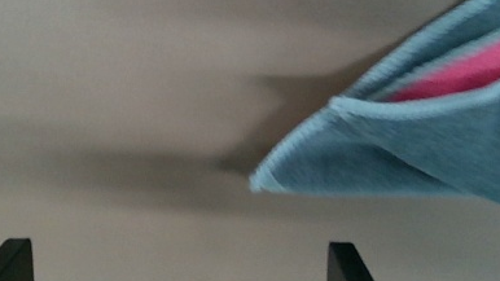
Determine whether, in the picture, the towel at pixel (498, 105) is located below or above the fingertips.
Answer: Above
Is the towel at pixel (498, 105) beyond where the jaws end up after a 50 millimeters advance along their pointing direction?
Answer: No
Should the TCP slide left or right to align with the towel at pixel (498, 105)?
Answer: Right
